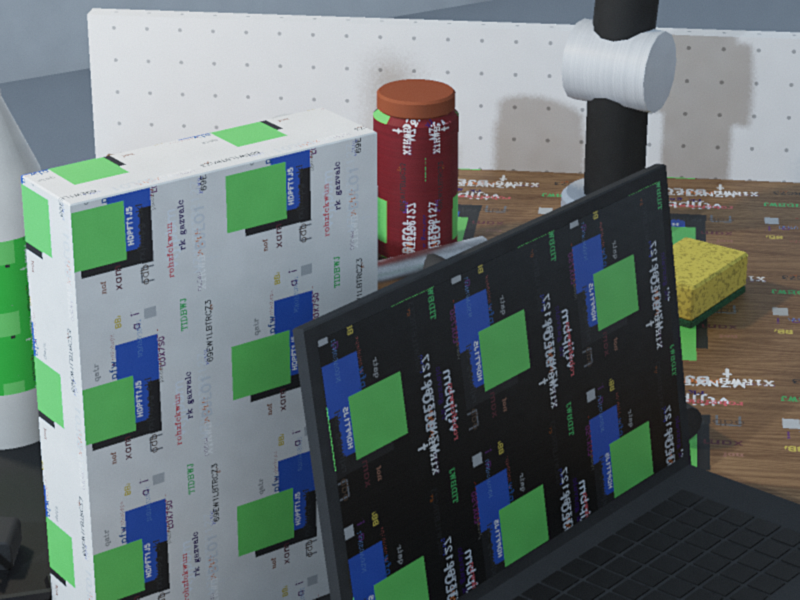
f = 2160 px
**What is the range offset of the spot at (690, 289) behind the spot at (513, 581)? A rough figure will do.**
1 ft, approximately.

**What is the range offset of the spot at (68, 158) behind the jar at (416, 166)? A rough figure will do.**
8 ft, approximately.

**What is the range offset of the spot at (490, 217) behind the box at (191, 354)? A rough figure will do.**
2 ft, approximately.

